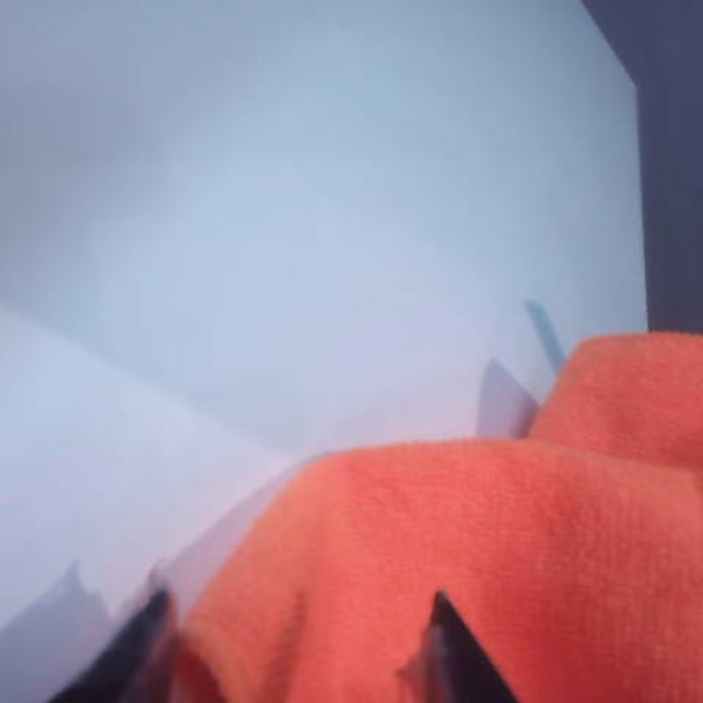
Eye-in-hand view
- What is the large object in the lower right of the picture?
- It is a bunched-up orange-red cloth, like a towel.
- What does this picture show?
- It shows a gripper's two dark tips at a crumpled orange-red cloth, with plain pale surfaces behind it.
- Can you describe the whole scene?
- An orange-red cloth with a soft, fuzzy texture lies bunched up in the lower right, in front of pale, bluish-white surfaces. Two dark, pointed gripper tips reach in from the bottom edge, and a dark area shows at the upper right. A small teal strip pokes up from behind the cloth.
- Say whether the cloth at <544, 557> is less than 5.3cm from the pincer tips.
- no
